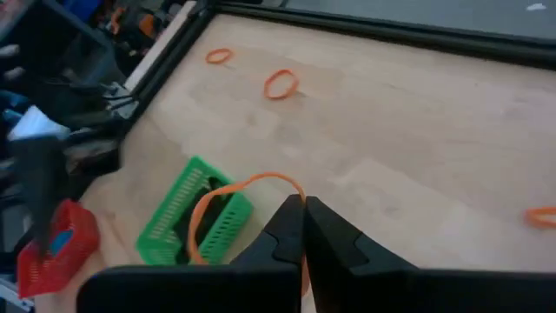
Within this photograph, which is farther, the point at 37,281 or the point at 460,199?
the point at 37,281

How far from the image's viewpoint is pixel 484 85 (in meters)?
0.296

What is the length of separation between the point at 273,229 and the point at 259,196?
0.315 m

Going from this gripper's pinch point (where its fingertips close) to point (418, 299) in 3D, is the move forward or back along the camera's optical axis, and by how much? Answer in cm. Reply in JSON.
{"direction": "back", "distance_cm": 7.3}

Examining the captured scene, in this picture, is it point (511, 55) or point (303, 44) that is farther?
point (303, 44)

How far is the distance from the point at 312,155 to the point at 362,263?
0.314 meters

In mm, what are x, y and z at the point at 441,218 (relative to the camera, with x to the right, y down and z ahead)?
(156, 57, 267)

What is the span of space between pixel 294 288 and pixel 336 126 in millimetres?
347

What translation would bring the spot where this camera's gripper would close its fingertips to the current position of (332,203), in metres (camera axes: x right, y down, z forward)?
(0.052, 0.034, 0.220)

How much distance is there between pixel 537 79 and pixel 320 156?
232 millimetres

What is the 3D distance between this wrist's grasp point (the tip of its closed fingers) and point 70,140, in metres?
0.201

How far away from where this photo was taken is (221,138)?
1.556 ft

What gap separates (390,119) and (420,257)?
0.516ft

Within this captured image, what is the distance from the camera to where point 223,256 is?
0.373 m

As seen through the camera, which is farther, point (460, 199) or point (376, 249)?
point (460, 199)

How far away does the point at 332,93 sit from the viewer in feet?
1.294

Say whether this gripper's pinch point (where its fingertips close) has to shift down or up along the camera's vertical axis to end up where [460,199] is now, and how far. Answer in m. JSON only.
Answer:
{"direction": "down", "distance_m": 0.020}

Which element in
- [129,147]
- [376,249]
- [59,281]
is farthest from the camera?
[129,147]

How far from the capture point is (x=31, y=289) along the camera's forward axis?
0.479m

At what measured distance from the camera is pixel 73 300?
1.641ft

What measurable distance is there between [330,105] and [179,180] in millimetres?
236

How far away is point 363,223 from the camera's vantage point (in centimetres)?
30.3

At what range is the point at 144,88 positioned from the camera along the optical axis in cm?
66.1

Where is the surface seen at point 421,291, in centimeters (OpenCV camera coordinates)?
(1.8, 1.7, 3.6)

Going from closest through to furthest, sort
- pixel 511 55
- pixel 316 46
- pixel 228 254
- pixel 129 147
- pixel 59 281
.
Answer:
pixel 511 55 → pixel 228 254 → pixel 316 46 → pixel 59 281 → pixel 129 147

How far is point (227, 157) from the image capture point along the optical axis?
448mm

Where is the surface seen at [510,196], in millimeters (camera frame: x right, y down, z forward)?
(206, 34, 248)
